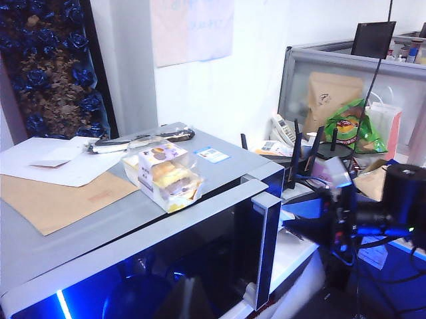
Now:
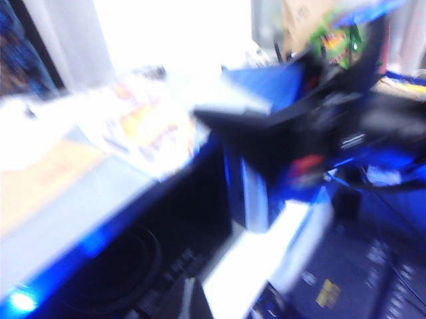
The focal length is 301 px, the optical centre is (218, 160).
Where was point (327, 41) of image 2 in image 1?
[341, 126]
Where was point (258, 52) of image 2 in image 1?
[280, 123]
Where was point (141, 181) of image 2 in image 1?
[156, 212]
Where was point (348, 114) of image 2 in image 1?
moved
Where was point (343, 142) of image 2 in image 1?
moved
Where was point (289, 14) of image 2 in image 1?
[313, 97]
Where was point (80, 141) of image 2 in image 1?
[121, 175]
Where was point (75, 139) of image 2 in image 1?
[118, 174]
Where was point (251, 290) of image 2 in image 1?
out of view
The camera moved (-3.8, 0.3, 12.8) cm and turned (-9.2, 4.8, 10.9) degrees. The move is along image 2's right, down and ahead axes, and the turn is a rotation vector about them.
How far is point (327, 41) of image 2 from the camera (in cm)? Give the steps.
Same point in image 1: (341, 126)
Lens distortion: small
Without the rotation = (341, 126) rotated by (9.2, -4.8, -10.9) degrees = (303, 57)
Disparity in x = 303 - 327 = -24 px
Pixels from centre = 303 - 218 = 85 px
Depth = (focal length · move right - pixels from centre · move ahead) / disparity = (301 · (-3.8) - 85 · 12.8) / (-24) = (-1143.8 - 1088) / (-24) = -2231.8 / (-24) = 93.0 cm
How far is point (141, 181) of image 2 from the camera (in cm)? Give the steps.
Same point in image 1: (156, 212)
Lens distortion: small
Without the rotation = (156, 212) rotated by (9.2, -4.8, -10.9) degrees = (137, 177)
Disparity in x = 137 - 141 = -4 px, too small to triangulate
Depth ≈ 29.2 cm
